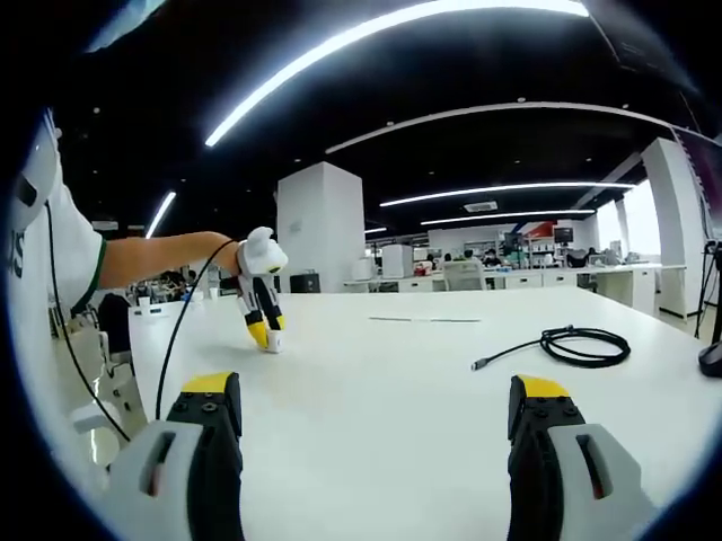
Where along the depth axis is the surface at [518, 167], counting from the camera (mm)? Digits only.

3536

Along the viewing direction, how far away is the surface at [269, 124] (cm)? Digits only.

230.3

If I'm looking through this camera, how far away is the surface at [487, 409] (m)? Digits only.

0.182

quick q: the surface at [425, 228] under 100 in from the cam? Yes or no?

No.

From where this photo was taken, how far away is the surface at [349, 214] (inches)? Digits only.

149.1

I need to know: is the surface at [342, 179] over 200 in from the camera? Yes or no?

No.

